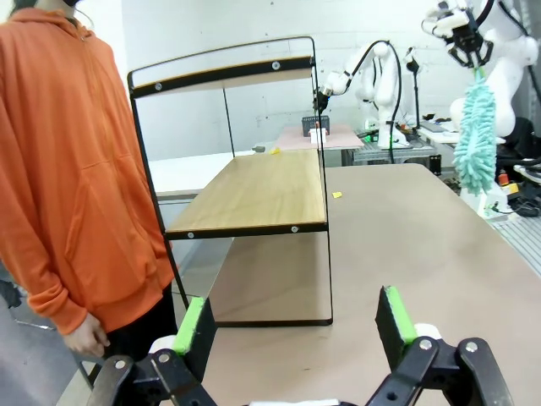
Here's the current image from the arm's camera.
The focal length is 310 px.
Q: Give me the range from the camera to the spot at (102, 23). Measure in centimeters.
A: 144.5 centimeters
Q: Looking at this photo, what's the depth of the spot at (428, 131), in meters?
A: 2.086 meters
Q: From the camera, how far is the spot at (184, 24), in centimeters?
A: 268.1 centimeters
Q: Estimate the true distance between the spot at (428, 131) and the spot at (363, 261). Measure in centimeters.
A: 198.5 centimeters
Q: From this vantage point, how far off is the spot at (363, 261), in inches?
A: 21.1 inches
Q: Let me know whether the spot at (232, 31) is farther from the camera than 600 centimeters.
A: No
